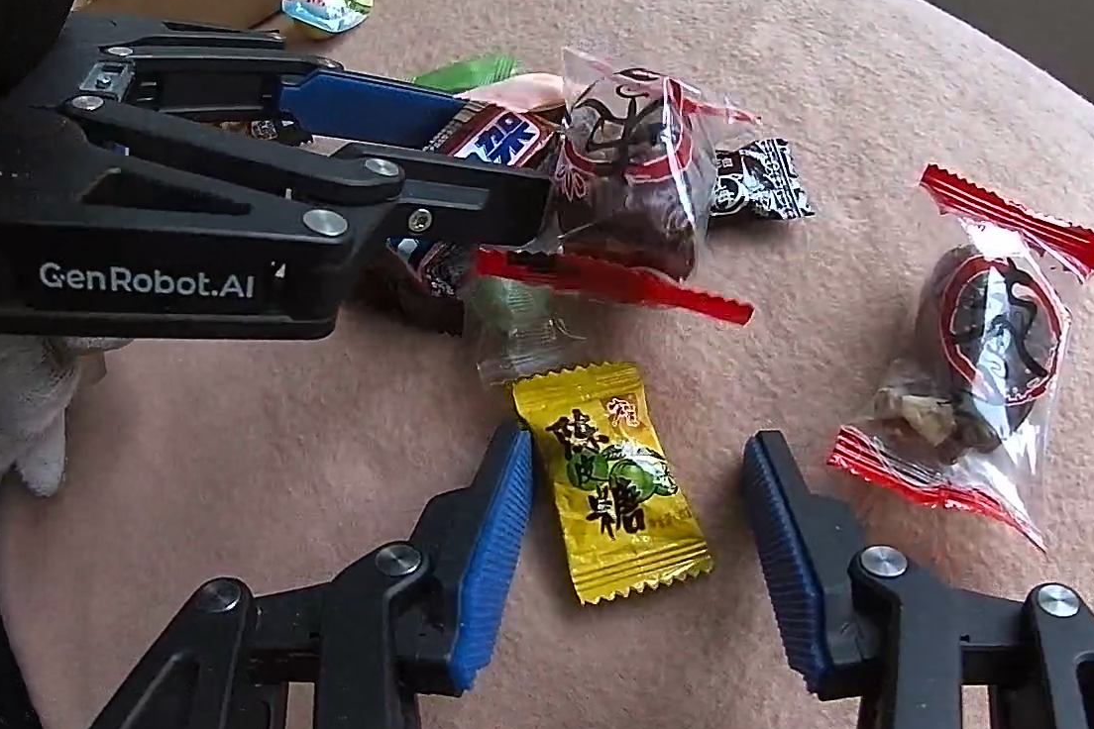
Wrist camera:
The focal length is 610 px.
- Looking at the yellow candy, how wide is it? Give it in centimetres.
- 2.4 centimetres.
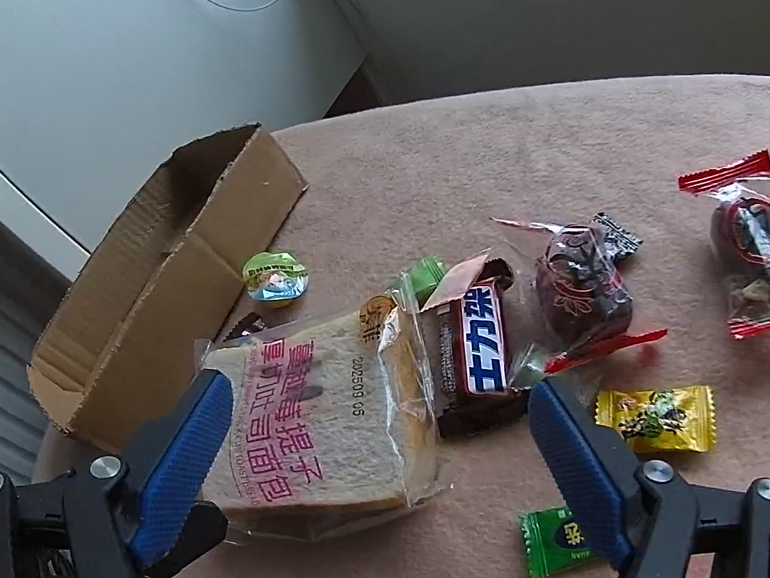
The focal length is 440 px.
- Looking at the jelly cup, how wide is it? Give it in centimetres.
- 4.0 centimetres.
